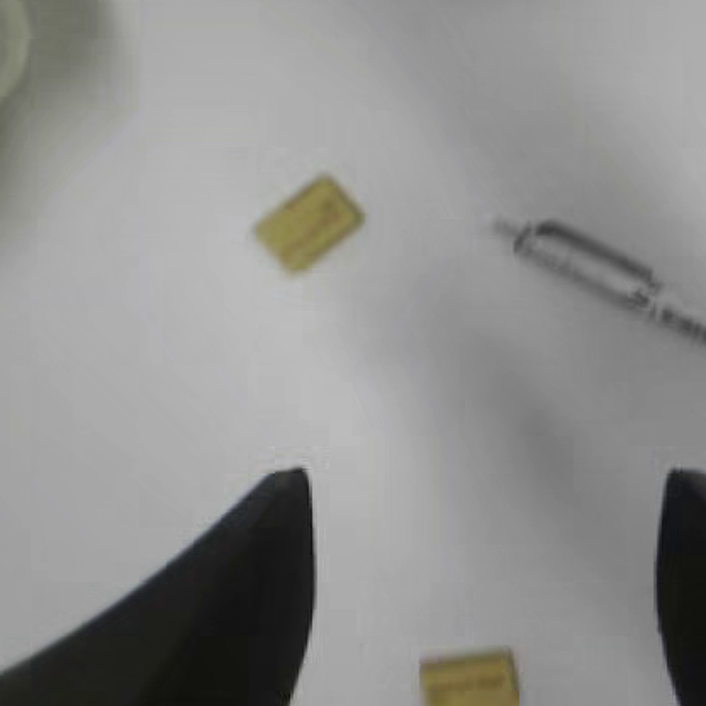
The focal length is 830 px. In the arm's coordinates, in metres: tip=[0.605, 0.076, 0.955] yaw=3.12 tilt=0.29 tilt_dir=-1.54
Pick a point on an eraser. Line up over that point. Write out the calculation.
Eraser: at (469, 688)
Spot straight below the gripper: (481, 357)
Gap right in the picture ≈ -0.003 m
Gap up in the picture ≈ -0.121 m
Picture right, in the arm's axes = (cos(yaw), sin(yaw)) = (cos(3.12), sin(3.12)) = (-1.000, 0.022)
Picture up, in the arm's axes = (-sin(yaw), cos(yaw)) = (-0.022, -1.000)
Move = gap right · picture right + gap up · picture up = -0.003 · (-1.000, 0.022) + (-0.121) · (-0.022, -1.000) = (0.006, 0.121) m
Target = tip + move = (0.605, 0.076) + (0.006, 0.121) = (0.611, 0.197) m
Length of the move = √(0.006² + 0.121²) = 0.121 m
Lined up before moving (within 0.02 m)? 0.121 ≥ 0.02, so no
